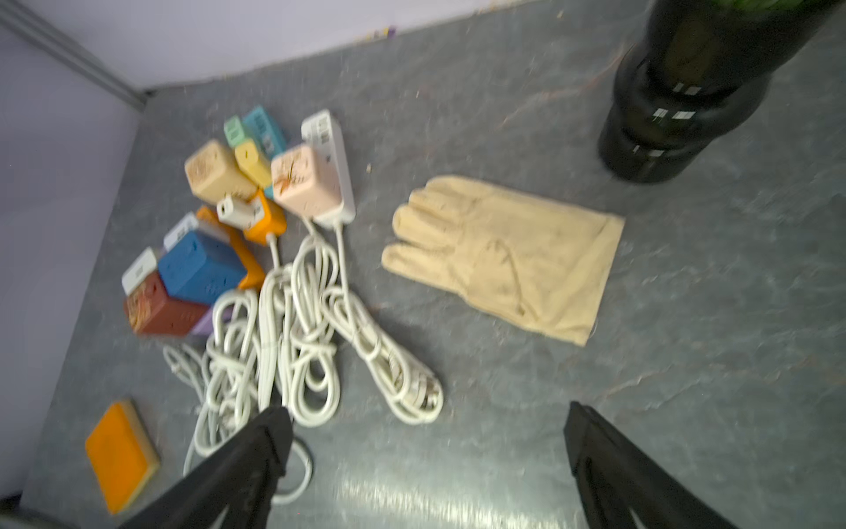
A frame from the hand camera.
[INFO] axial distance tip to the red cube socket: 213mm.
[INFO] depth reading for the cream glove: 327mm.
[INFO] the red cube socket L/R: Left.
[INFO] the cream glove L/R: Right.
